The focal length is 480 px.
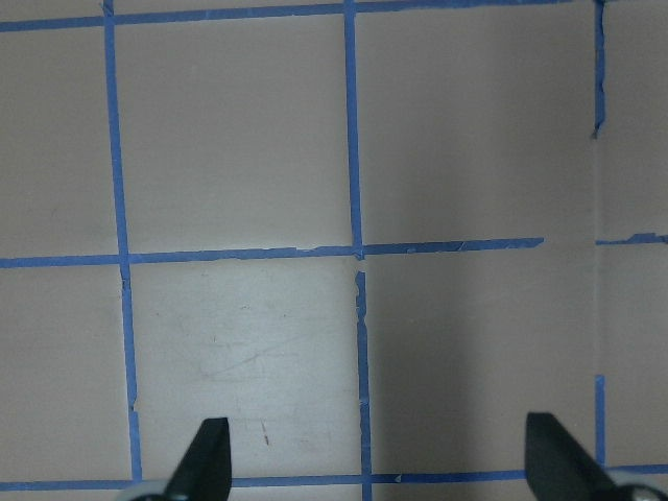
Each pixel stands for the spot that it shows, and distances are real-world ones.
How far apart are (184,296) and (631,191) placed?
0.46 m

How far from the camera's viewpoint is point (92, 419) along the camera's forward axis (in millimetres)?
507

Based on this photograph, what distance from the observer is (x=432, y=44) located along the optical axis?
478 mm

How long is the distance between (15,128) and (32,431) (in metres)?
0.32

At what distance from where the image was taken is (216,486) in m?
0.13

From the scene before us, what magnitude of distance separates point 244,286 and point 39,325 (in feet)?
0.72

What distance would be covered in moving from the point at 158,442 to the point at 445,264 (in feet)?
1.15

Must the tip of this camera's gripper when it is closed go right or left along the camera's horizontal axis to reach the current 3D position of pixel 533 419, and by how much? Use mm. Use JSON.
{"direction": "right", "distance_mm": 45}

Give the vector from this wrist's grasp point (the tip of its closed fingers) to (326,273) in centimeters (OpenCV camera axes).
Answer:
(-2.3, -3.6, 33.3)

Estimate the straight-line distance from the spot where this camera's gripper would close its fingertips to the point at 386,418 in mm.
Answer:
361

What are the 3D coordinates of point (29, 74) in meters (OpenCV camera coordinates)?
(-0.310, -0.180, 0.487)

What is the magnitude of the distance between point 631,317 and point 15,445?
655 mm

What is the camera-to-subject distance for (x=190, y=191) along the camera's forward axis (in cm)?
49.1

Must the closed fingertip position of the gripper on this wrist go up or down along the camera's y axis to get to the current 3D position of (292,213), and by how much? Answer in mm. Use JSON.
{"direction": "up", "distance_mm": 97}

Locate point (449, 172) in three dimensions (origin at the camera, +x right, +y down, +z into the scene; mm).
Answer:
(113, -80, 485)

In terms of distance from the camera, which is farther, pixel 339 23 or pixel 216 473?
pixel 339 23

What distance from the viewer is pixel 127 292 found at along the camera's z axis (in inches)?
19.62

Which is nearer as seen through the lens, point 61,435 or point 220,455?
point 220,455

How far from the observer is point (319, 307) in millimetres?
496

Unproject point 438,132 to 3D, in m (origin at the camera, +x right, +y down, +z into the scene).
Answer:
(0.102, -0.120, 0.483)

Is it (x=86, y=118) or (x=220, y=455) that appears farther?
(x=86, y=118)

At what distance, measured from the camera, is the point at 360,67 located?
48.0 centimetres

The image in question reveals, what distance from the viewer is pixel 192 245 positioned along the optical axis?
49.4cm

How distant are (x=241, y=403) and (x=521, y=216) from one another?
0.34m

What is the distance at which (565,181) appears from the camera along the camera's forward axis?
483mm
